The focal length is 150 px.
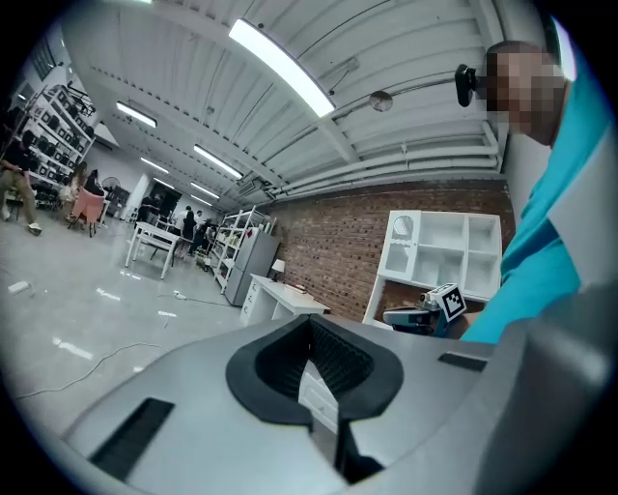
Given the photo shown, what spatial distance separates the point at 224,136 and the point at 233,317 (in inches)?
131.38

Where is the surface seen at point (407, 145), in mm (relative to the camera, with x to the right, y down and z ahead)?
(1245, -1286, 1434)

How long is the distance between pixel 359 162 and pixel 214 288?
11.737 feet

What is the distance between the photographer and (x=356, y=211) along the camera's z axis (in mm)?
2022

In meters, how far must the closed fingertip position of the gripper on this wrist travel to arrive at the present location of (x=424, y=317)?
0.300

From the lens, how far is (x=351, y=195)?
2205 mm

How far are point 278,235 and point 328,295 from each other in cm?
184.6

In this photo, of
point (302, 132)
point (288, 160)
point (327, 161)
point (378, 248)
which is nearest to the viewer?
point (378, 248)

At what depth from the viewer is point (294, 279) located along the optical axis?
7.792ft

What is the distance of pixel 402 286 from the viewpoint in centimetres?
131.3

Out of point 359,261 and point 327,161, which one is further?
point 327,161

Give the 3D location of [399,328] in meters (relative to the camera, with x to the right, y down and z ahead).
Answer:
(0.202, 0.183, 0.272)

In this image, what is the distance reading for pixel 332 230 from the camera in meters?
2.200

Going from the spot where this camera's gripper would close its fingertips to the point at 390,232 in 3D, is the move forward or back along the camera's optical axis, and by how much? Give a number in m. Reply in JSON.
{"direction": "forward", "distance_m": 1.169}

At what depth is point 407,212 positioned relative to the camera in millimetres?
1220

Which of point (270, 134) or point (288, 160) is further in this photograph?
point (288, 160)

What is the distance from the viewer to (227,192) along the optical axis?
493.7 cm

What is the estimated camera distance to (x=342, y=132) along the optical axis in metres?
1.656

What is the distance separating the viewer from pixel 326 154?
2150 mm

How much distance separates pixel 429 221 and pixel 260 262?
263.7cm

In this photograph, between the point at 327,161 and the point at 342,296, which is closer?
the point at 342,296

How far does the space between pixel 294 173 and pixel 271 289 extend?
8.082 ft

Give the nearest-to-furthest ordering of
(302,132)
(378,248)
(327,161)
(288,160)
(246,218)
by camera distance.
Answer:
(378,248), (302,132), (327,161), (288,160), (246,218)

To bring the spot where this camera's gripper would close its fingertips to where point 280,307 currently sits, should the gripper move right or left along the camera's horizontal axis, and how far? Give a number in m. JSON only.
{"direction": "left", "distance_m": 0.337}

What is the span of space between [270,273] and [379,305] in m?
2.107

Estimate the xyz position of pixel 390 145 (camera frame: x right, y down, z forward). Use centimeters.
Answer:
(107.6, -133.6, 155.8)

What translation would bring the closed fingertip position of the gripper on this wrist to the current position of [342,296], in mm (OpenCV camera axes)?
(403, 564, 1621)
